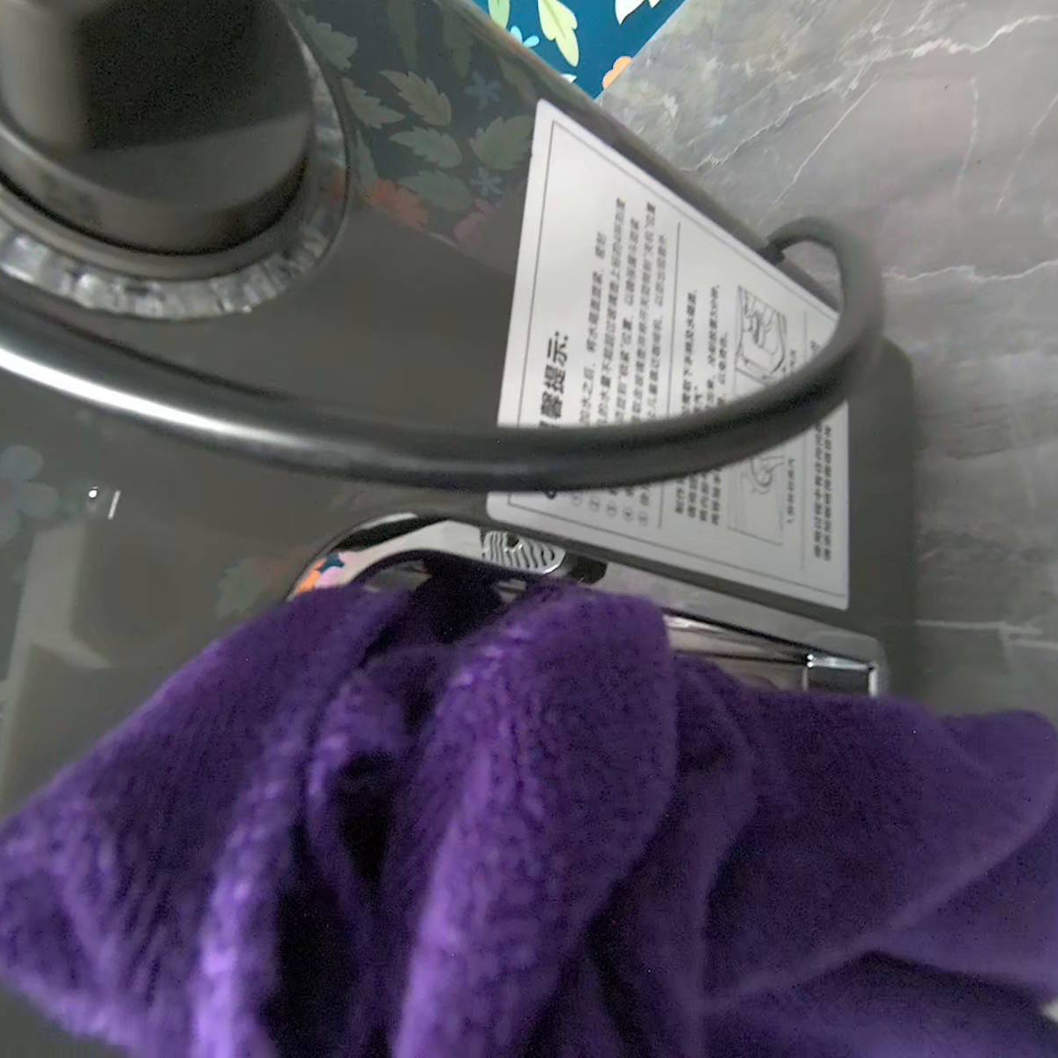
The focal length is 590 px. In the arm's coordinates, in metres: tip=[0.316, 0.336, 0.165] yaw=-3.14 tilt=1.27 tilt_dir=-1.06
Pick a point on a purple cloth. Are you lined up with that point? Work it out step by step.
Purple cloth: at (555, 825)
Spot straight below the gripper: (982, 871)
Error right in the image ≈ 0.045 m, ignoring height (the point only appears left of the landing spot because of the viewpoint)
Error up in the image ≈ 0.001 m
Image right, in the arm's axes = (cos(yaw), sin(yaw)) = (cos(-3.14), sin(-3.14)) = (-1.000, -0.002)
Image up, in the arm's axes = (-sin(yaw), cos(yaw)) = (0.002, -1.000)
Move = error right × image right + error up × image up = 0.045 × (-1.000, -0.002) + 0.001 × (0.002, -1.000) = (-0.045, -0.001) m
Target = tip + move = (0.316, 0.336) + (-0.045, -0.001) = (0.271, 0.335) m
Distance to move = √((-0.045)² + (-0.001)²) = 0.045 m
Lined up (within 0.02 m)? 0.045 ≥ 0.02, so no
